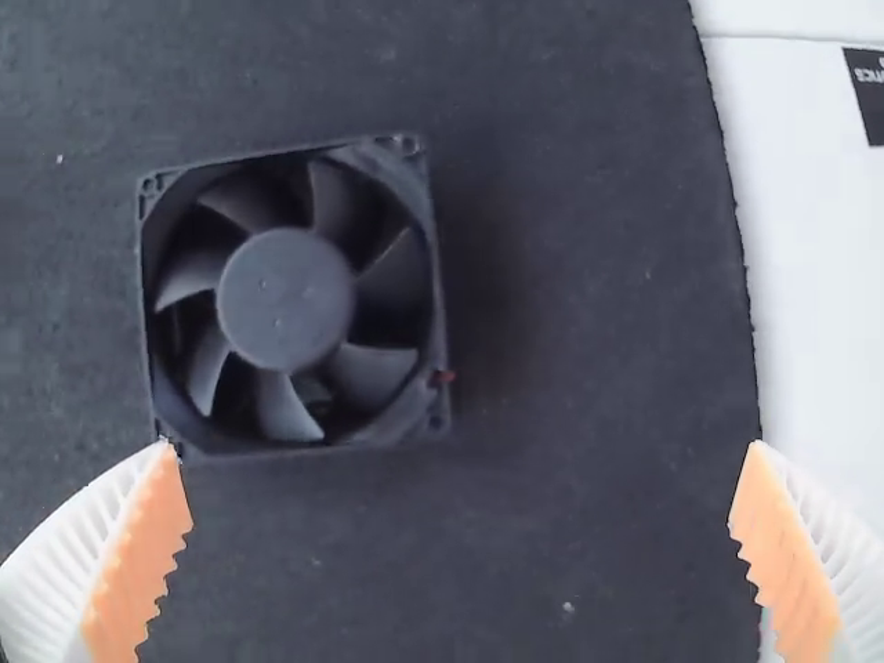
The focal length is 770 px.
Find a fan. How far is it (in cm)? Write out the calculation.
Position in the image: (293, 310)
Opposite edges: (271, 155), (312, 443)
Apparent size = sqrt((312 - 271)^2 + (443 - 155)^2) = 291 px
Physical size: about 9.0 cm
Distance from the camera = focal length * physical size / apparent size = 770 * 9.0 / 291 = 23.8 cm
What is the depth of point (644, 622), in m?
0.261
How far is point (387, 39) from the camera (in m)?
0.255
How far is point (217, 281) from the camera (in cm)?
22.4
